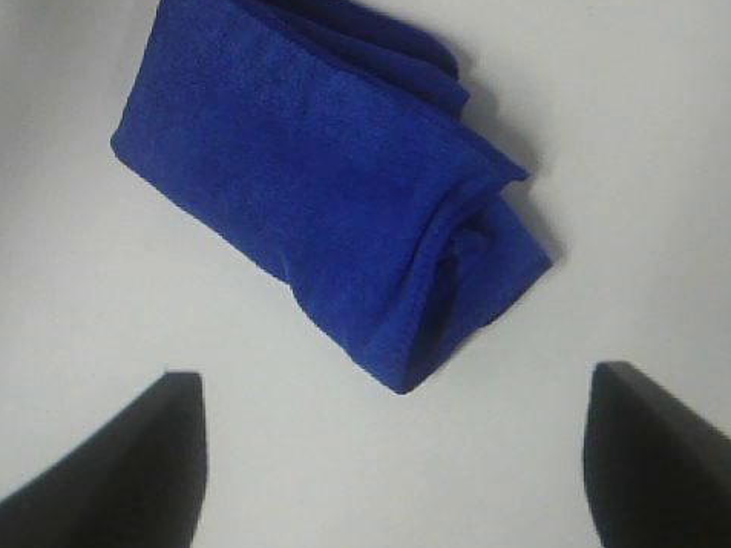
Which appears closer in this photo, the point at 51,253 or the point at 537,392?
the point at 537,392

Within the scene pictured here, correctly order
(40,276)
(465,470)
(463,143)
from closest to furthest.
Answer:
(463,143), (465,470), (40,276)

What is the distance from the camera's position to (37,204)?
0.425 m

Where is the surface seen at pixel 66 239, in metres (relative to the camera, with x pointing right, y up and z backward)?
(-0.161, 0.019, -0.421)

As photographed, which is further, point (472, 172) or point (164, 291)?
point (164, 291)

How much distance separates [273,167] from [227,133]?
2.4 cm

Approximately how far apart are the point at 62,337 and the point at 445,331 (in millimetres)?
238

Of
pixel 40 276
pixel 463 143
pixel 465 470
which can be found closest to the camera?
pixel 463 143

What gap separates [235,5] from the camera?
0.949 feet

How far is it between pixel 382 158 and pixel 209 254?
5.46 inches

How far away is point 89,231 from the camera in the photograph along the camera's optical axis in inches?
16.28

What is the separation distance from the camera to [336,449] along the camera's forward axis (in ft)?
1.198

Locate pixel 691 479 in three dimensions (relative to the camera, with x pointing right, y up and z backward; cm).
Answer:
(3.6, -2.3, -8.6)

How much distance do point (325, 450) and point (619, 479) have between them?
27.2cm

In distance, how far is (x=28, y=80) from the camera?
41.5 cm

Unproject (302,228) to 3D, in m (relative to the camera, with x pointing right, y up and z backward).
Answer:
(-0.025, 0.018, -0.300)

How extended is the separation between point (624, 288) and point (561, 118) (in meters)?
0.072

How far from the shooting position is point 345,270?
0.292 meters

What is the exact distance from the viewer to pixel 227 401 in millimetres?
389

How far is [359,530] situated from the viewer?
1.196 feet

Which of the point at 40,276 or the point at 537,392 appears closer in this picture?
the point at 537,392

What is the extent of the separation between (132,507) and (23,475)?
40.3cm

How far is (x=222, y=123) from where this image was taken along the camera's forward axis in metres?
0.305
